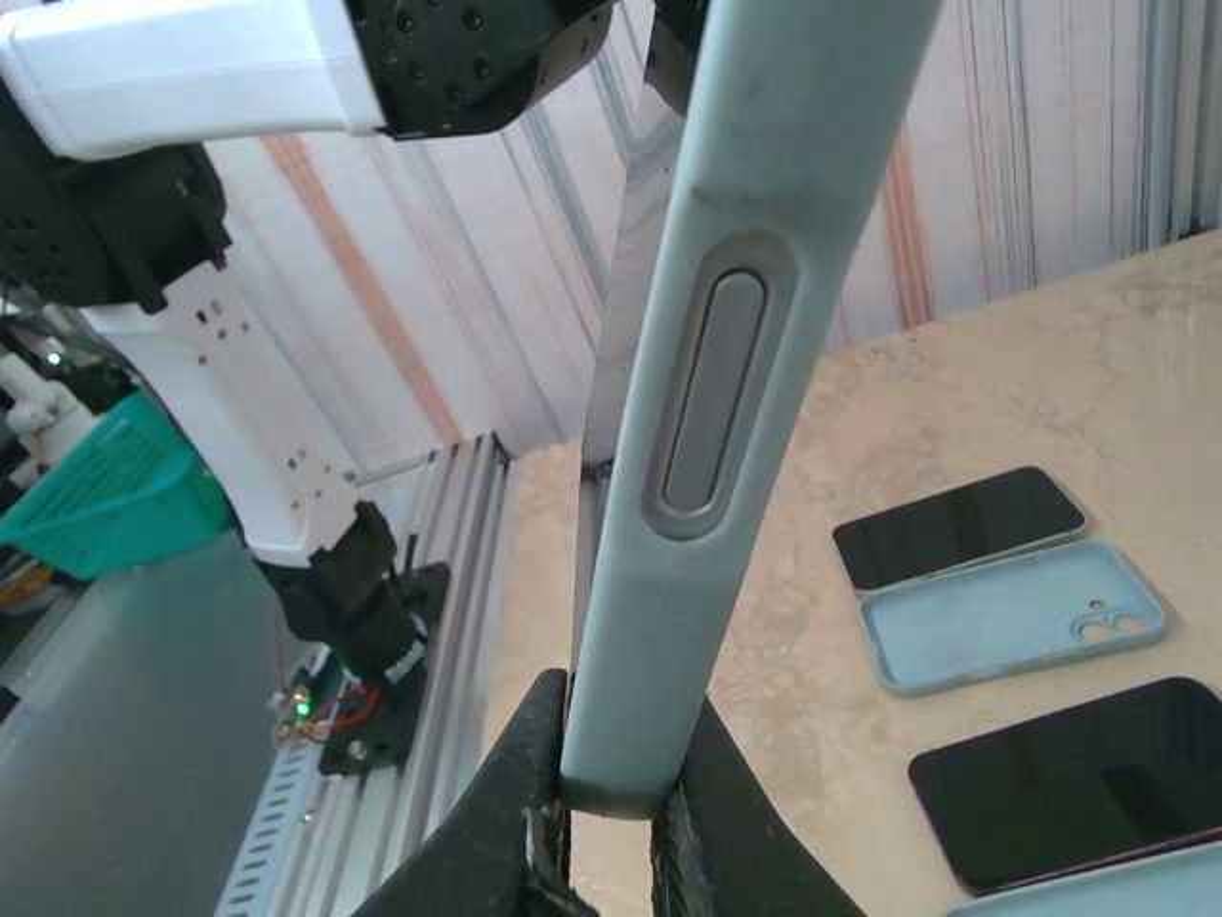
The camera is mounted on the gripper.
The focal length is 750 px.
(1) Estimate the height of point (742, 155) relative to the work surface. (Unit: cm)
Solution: 37.3 cm
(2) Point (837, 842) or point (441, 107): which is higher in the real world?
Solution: Point (441, 107)
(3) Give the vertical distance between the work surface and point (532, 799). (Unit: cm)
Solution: 32.9 cm
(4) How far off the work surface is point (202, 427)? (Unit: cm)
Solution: 25.2 cm
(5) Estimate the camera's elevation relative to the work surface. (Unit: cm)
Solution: 38.9 cm
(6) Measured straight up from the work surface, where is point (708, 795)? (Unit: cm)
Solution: 32.2 cm
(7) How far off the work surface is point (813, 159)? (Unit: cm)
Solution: 37.2 cm
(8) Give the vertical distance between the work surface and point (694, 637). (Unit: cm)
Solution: 33.5 cm
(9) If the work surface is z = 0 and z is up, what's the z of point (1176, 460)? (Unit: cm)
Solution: 0.0 cm
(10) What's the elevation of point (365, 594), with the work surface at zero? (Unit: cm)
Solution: 8.6 cm
